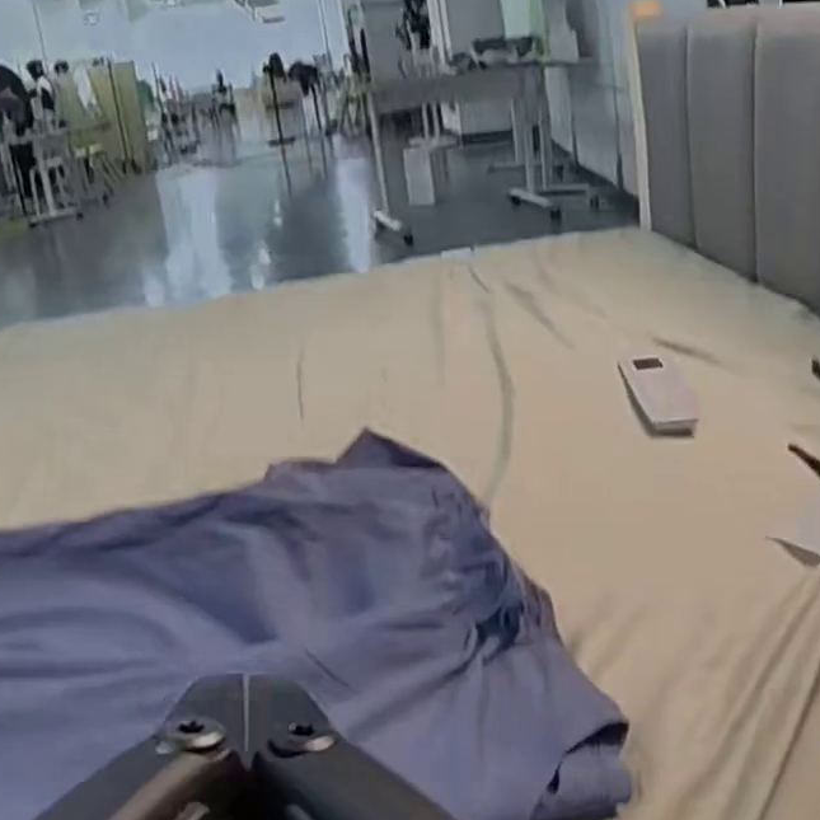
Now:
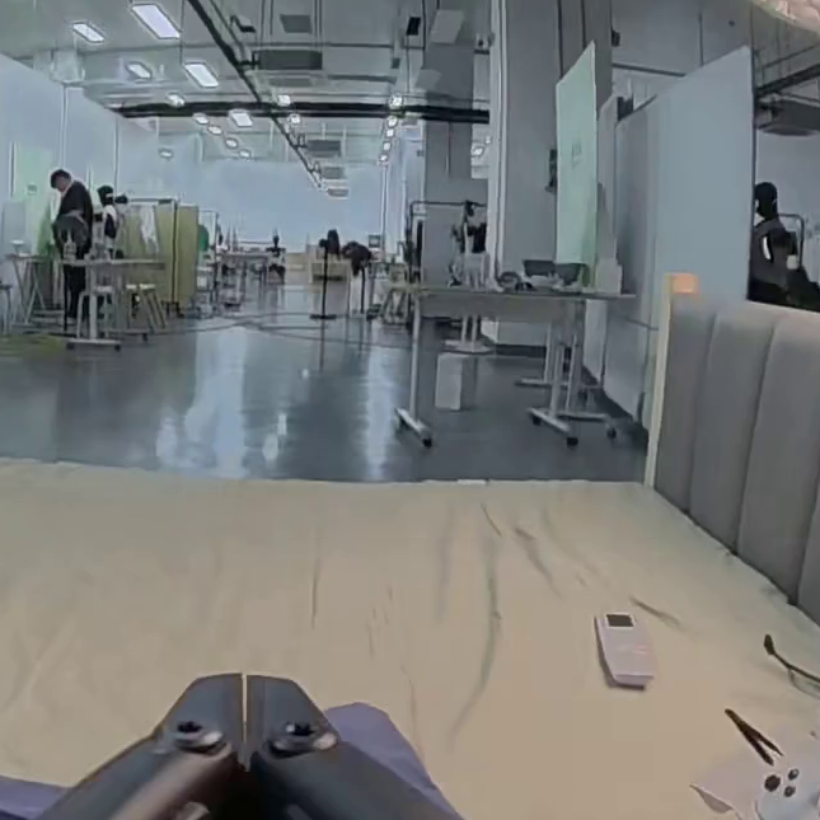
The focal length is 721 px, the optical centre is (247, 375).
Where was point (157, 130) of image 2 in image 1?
out of view
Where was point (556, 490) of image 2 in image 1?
[547, 245]
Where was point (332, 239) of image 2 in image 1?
[275, 64]
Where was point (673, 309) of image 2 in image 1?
[638, 43]
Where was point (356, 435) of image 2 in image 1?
[337, 246]
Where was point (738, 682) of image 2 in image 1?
[794, 413]
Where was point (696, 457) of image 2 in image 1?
[694, 186]
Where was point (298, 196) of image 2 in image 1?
[233, 31]
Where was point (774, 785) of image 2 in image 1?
out of view
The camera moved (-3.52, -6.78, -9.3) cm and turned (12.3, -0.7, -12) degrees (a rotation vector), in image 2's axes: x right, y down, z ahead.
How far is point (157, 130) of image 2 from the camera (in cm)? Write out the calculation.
Same point in image 1: out of view, so can't triangulate
Estimated depth ≈ 751.6 cm
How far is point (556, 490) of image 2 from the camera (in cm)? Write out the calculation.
Same point in image 1: (547, 245)
Lens distortion: too large to triangulate
Estimated depth ≈ 117.5 cm
